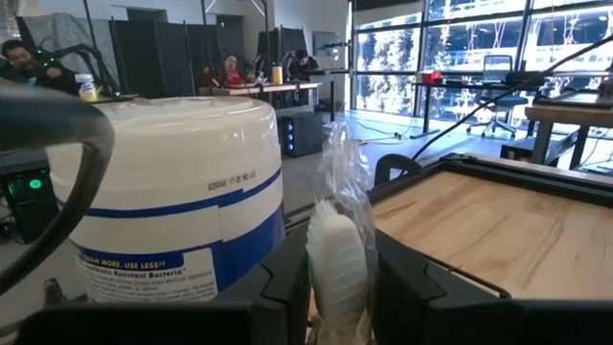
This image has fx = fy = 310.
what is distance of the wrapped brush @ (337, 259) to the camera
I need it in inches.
3.2 inches
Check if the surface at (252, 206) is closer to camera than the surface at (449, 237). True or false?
true
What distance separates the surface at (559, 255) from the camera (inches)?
15.1 inches
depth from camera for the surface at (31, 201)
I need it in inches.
84.5 inches
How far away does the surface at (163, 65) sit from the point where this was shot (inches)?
189.4 inches
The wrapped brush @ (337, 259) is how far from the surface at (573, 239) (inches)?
19.5 inches
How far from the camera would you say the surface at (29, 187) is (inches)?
83.9 inches
